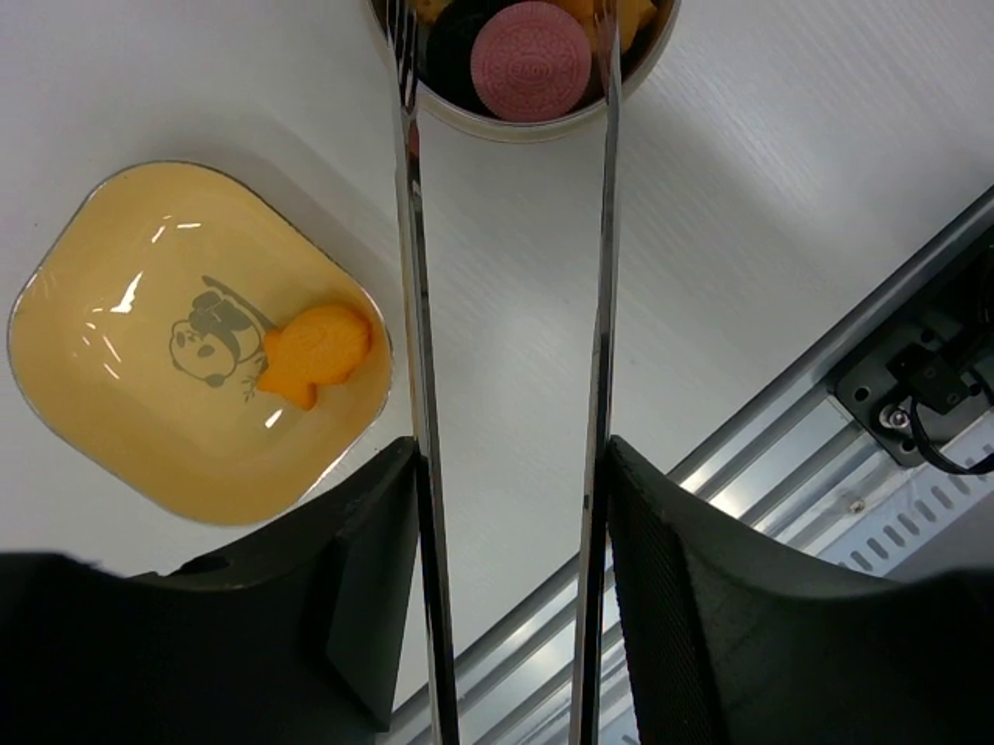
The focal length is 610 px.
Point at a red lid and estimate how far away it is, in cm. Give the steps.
Location: (530, 61)
Edge pixels: (471, 62), (590, 62)
Span in pixels = 590 − 471 = 119 px
Physical span ≈ 4.4 cm
Distance from the camera = focal length × physical span / span in pixels = 610 × 4.4 / 119 = 22.6 cm
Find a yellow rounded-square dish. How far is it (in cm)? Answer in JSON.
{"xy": [143, 317], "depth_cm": 28.4}
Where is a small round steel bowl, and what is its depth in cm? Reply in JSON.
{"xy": [643, 55], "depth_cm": 22.4}
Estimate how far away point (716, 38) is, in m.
0.260
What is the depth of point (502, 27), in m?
0.218
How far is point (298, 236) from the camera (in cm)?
25.3
